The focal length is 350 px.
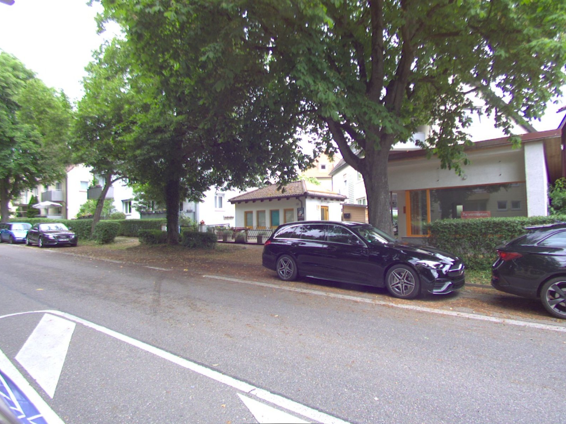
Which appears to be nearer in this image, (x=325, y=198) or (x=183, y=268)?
(x=183, y=268)

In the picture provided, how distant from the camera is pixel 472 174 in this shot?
13.3 meters

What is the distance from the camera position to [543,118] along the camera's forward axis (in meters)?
6.92

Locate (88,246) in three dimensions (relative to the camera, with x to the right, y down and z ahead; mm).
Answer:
(-11446, 1989, 20933)

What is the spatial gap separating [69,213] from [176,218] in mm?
33523

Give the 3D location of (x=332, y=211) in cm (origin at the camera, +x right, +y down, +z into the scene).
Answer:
(329, -4, 2337)

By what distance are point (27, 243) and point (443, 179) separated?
23.4 m

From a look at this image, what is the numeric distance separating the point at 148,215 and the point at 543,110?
87.3ft

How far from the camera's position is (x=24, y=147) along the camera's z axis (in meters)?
30.3

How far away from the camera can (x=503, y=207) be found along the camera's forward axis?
660 inches

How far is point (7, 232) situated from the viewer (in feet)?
79.7

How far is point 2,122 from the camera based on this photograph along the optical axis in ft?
101

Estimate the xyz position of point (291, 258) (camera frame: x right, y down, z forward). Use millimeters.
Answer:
(206, 1067, 8260)

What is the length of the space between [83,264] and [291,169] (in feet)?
30.4

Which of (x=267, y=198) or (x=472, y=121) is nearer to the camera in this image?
(x=472, y=121)

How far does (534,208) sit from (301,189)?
12534mm

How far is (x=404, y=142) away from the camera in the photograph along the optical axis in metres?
10.3

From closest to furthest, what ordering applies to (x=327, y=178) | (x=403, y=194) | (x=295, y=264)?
1. (x=295, y=264)
2. (x=403, y=194)
3. (x=327, y=178)

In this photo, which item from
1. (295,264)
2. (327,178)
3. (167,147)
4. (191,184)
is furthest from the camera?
(327,178)

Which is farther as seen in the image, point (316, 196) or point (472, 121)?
point (316, 196)

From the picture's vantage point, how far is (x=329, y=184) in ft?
162

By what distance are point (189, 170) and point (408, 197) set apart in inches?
461

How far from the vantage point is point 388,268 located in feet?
22.2
